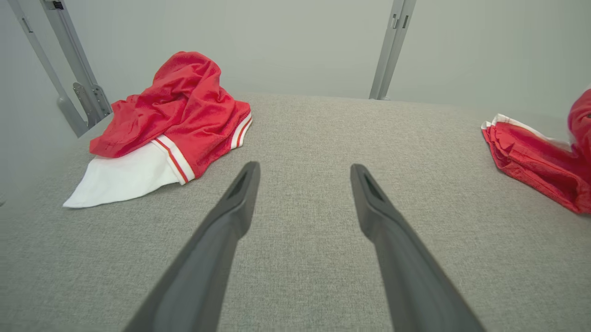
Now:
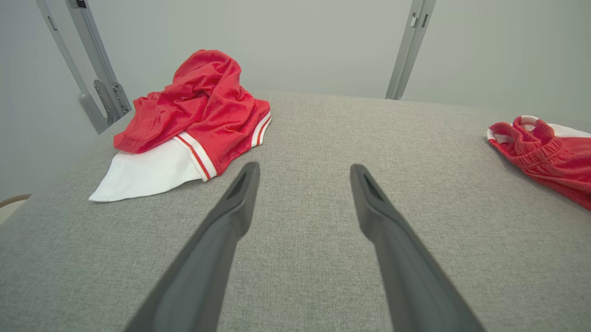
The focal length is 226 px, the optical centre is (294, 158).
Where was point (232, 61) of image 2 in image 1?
[211, 62]
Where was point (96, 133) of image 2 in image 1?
[75, 136]
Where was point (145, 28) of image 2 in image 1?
[125, 30]
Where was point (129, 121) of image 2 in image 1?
[107, 124]
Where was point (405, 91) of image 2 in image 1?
[388, 91]
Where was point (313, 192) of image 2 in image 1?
[292, 193]
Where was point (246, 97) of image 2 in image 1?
[226, 98]
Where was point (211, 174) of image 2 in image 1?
[189, 177]
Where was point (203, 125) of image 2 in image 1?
[182, 128]
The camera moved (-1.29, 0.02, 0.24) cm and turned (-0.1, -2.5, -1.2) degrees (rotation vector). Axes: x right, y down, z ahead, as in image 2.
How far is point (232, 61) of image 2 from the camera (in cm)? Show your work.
Same point in image 1: (211, 62)
Lens distortion: small
Without the rotation = (211, 62) rotated by (0.1, 2.5, 1.2) degrees = (224, 61)
Disparity in x = 224 - 232 = -8 px, too small to triangulate
Estimated depth: about 34.0 cm
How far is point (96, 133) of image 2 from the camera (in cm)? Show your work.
Same point in image 1: (75, 136)
Lens distortion: too large to triangulate
Estimated depth: about 70.3 cm
